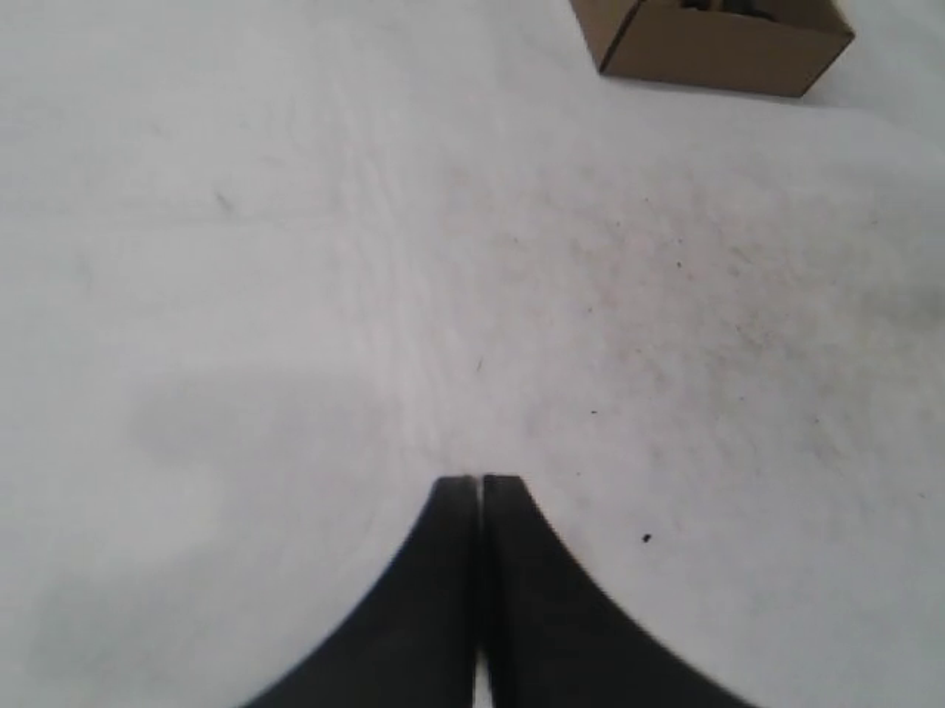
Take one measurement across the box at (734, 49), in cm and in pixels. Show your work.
Actual span ≈ 15.8 cm
Endpoints: (588, 49), (845, 49)
Apparent span = 845 − 588 = 257 px
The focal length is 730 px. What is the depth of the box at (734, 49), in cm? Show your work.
Distance from the camera = focal length × actual span ÷ apparent span = 730 × 15.8 ÷ 257 = 44.9 cm
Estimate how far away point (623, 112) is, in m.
0.42
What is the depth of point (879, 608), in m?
0.30
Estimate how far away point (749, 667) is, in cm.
26.6
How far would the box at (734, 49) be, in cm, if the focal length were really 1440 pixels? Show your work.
Distance from the camera = focal length × actual span ÷ apparent span = 1440 × 15.8 ÷ 257 = 88.5 cm
